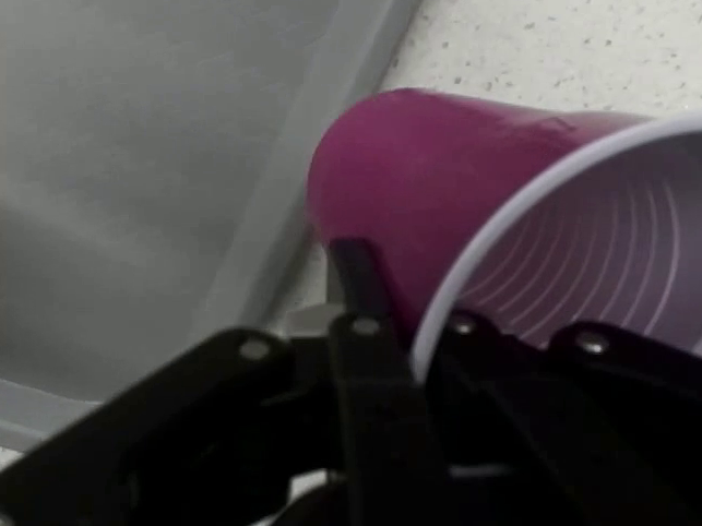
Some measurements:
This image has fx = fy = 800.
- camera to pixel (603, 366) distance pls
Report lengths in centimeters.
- 12.4 cm
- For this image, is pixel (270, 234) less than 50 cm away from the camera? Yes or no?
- yes
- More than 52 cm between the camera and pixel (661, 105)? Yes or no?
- no
